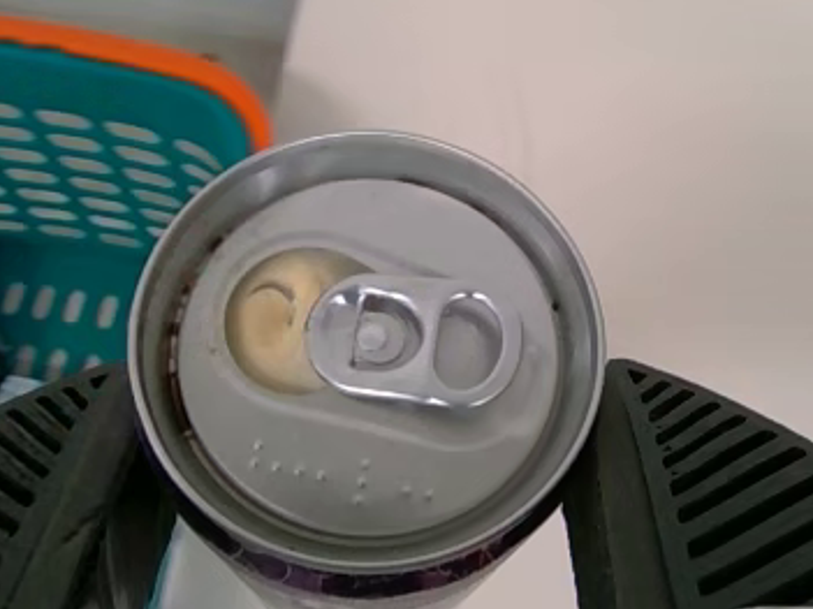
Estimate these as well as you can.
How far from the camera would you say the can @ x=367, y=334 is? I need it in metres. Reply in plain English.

The can @ x=367, y=334 appears at a camera distance of 0.109 m.

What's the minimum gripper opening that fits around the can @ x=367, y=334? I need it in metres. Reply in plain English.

The breadth of the can @ x=367, y=334 is about 0.059 m.

